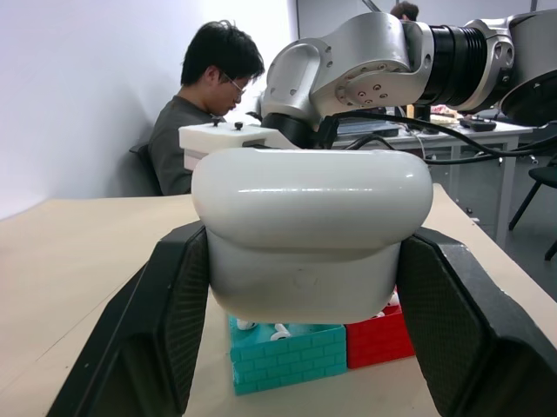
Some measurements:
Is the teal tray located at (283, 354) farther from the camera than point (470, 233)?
No
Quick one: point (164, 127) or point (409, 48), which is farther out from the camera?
point (164, 127)
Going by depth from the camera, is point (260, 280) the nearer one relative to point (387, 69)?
Yes
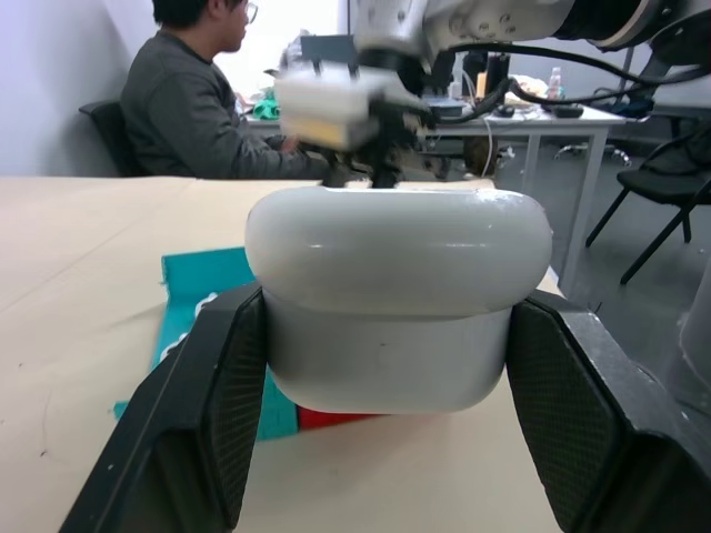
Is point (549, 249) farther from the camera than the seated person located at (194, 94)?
No
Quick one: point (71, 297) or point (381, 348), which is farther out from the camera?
point (71, 297)
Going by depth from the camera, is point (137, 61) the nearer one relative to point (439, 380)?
No
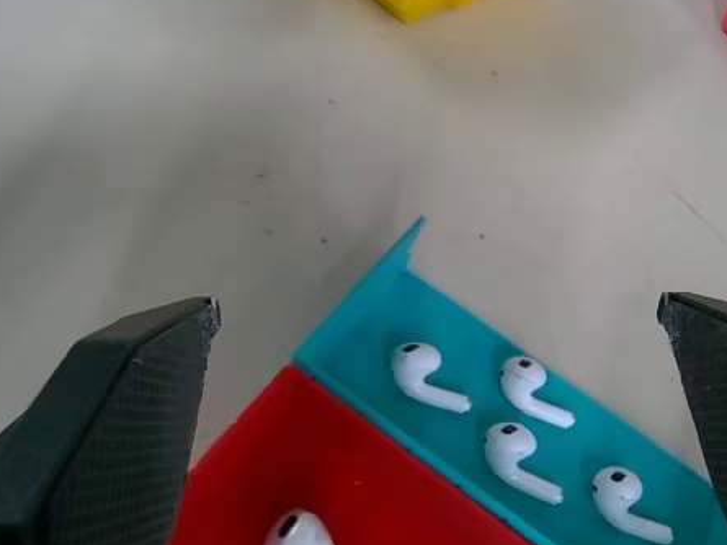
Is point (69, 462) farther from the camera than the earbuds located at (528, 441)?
No
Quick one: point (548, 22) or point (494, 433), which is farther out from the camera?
point (548, 22)
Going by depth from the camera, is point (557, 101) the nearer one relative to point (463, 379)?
No
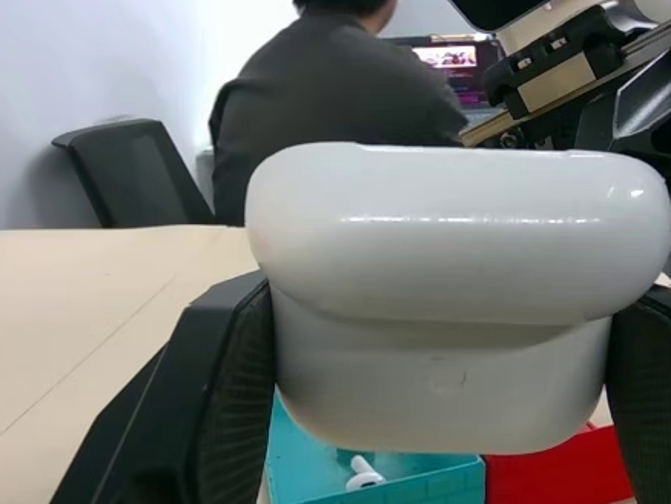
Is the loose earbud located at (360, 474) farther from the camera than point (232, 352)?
Yes
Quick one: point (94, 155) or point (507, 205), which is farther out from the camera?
point (94, 155)
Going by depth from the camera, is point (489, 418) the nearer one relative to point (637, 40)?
Yes
